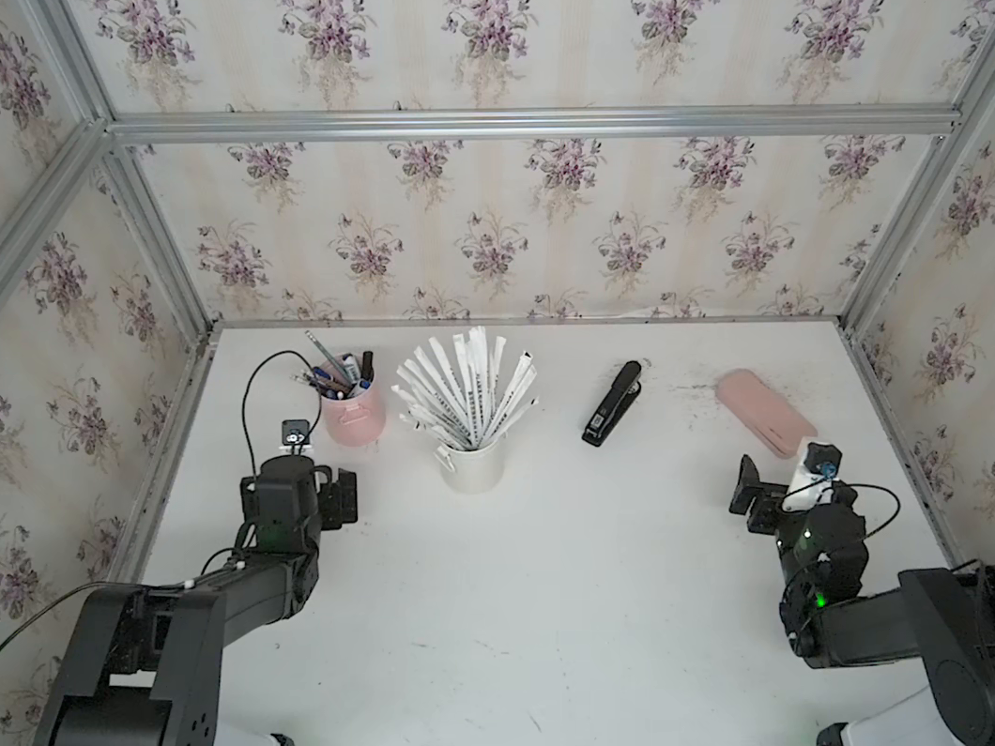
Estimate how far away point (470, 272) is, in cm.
120.0
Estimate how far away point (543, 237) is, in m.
1.150
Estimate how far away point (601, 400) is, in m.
1.080
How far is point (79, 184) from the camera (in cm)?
87.2
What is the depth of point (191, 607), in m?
0.477
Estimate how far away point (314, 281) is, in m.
1.208
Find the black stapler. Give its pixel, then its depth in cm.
(596, 432), 105.6 cm
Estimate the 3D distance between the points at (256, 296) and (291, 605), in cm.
71.2
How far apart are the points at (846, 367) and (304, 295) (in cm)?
95.9
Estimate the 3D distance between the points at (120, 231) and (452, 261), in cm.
51.7
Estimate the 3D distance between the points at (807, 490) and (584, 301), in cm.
58.5
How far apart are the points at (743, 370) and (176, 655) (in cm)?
96.1
